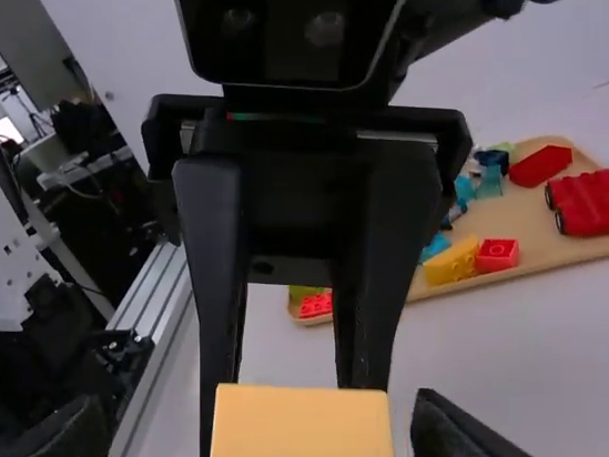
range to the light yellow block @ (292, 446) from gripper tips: 19 mm.
